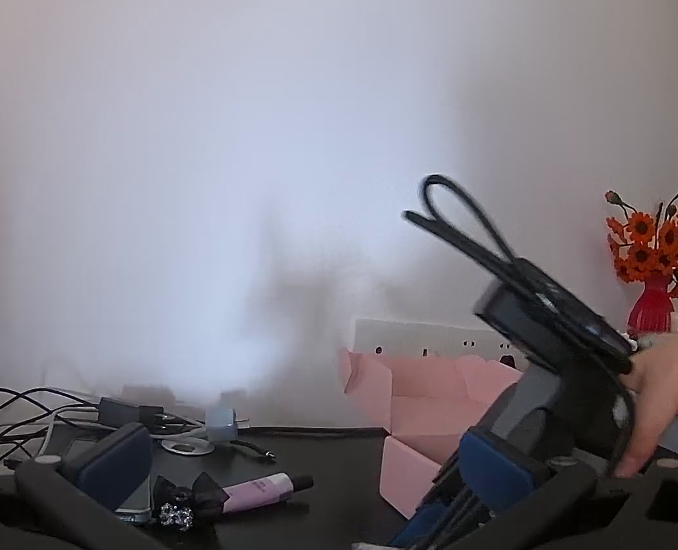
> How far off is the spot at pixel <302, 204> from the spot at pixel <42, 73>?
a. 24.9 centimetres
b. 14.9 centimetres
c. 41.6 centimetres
c
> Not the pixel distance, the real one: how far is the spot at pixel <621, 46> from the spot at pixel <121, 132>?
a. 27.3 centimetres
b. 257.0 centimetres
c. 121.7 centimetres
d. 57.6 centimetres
c
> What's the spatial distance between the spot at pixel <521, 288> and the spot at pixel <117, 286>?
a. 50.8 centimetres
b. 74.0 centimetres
a
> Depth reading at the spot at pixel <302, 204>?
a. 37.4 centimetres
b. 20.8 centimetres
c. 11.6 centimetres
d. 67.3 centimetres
d
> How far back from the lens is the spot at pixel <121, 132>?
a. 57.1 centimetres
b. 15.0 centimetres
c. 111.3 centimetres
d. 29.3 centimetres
a
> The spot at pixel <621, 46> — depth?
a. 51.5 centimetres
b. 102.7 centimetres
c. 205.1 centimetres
b
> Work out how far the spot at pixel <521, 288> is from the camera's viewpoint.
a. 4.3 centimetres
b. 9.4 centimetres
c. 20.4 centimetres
c
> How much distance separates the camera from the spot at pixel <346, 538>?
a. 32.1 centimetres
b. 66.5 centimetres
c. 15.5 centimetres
a
